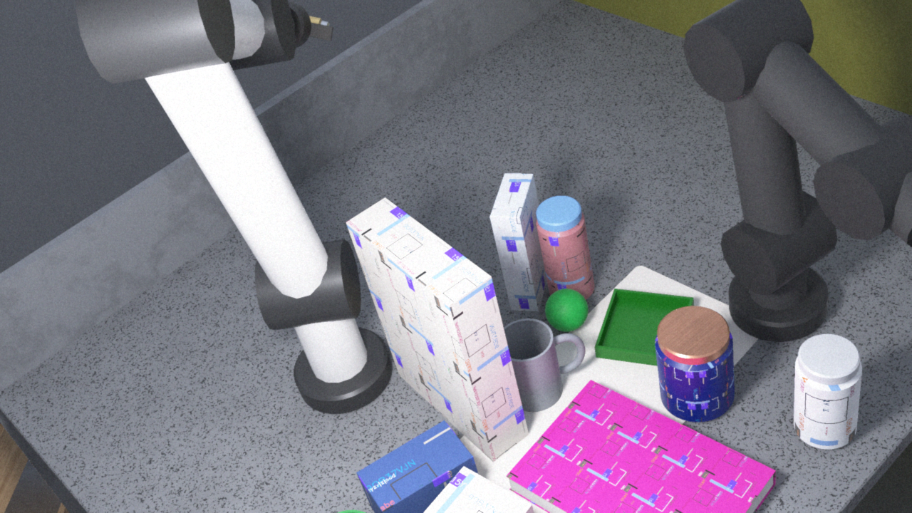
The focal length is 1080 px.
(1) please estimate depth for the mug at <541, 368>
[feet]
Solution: Roughly 4.3 ft from the viewpoint.
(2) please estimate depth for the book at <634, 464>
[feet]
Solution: Roughly 4.0 ft from the viewpoint.
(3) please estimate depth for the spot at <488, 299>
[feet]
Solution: Roughly 3.8 ft from the viewpoint.
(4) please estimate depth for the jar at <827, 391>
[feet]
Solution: Roughly 3.8 ft from the viewpoint.
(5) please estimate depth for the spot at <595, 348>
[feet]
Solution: Roughly 4.5 ft from the viewpoint.
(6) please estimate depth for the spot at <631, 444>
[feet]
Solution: Roughly 4.1 ft from the viewpoint.
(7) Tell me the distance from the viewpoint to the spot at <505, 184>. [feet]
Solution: It's roughly 4.6 ft from the lens.
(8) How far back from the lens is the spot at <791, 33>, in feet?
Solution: Somewhere near 3.7 ft.
